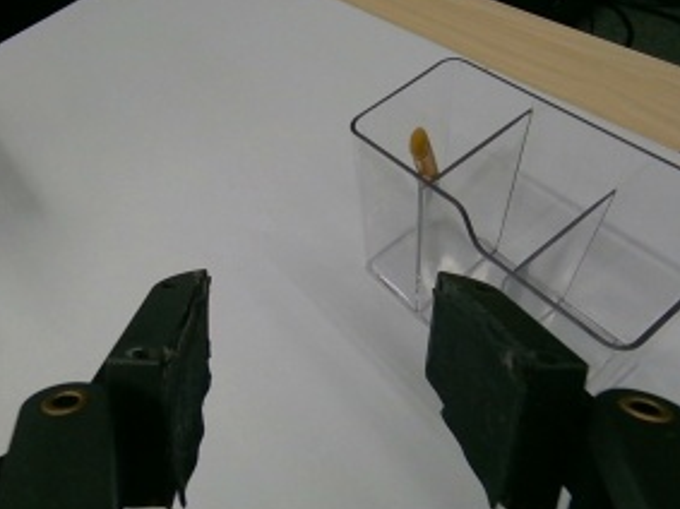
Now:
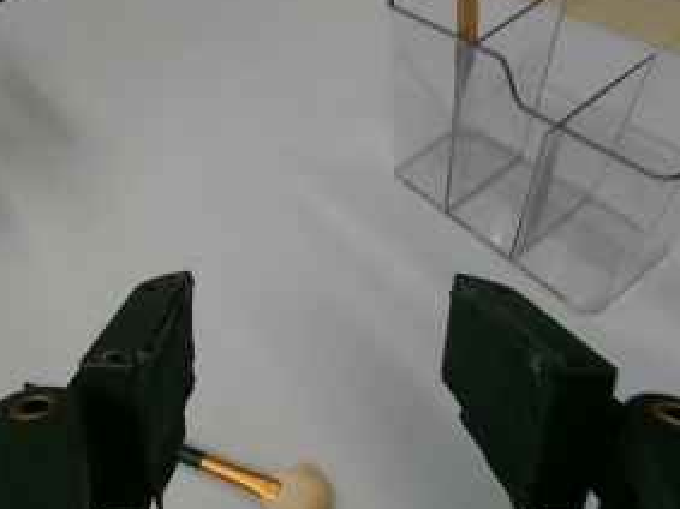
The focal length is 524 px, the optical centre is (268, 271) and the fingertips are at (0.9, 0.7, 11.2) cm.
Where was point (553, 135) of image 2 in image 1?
[511, 283]
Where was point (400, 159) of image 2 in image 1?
[370, 252]
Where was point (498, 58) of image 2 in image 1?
[455, 203]
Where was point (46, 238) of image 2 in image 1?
[13, 322]
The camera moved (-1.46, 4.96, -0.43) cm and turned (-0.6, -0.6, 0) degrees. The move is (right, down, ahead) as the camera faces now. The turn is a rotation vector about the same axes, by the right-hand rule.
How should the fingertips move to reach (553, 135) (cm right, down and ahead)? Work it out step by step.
In image 1: (511, 283)
Lens distortion: small
Corrected for the turn = (511, 283) rotated by (0.6, 0.6, 0) degrees = (518, 278)
Parallax in y = 278 − 135 = 143 px
Pixels from centre = 278 − 271 = 7 px
Depth = (focal length × move down − pixels from centre × move ahead) ÷ parallax = (524 × 4.96 − 7 × (-0.43)) ÷ 143 = (2599.04 − (-3.01)) ÷ 143 = 2602.05 ÷ 143 = 18.2 cm
Right of the camera = (x − centre x) × depth ÷ focal length = (553 − 268) × 18.2 ÷ 524 = 9.9 cm
Down from the camera = (y − centre y) × depth ÷ focal length = (135 − 271) × 18.2 ÷ 524 = -4.7 cm
Offset = (right, down, depth) − fingertips = (9.9, -4.7, 18.2) − (0.9, 0.7, 11.2) = (9.0, -5.4, 7.0) cm
Between the fingers? no
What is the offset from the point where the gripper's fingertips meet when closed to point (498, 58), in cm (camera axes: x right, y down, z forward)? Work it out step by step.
In image 1: (455, 203)
Lens distortion: small
Corrected for the turn = (455, 203) rotated by (0.6, 0.6, 0) degrees = (461, 197)
Parallax in y = 197 − 58 = 139 px
Pixels from centre = 197 − 271 = -74 px
Depth = (focal length × move down − pixels from centre × move ahead) ÷ parallax = (524 × 4.96 − (-74) × (-0.43)) ÷ 139 = (2599.04 − 31.82) ÷ 139 = 2567.22 ÷ 139 = 18.5 cm
Right of the camera = (x − centre x) × depth ÷ focal length = (498 − 268) × 18.5 ÷ 524 = 8.1 cm
Down from the camera = (y − centre y) × depth ÷ focal length = (58 − 271) × 18.5 ÷ 524 = -7.5 cm
Offset = (right, down, depth) − fingertips = (8.1, -7.5, 18.5) − (0.9, 0.7, 11.2) = (7.2, -8.2, 7.3) cm
Between the fingers? no
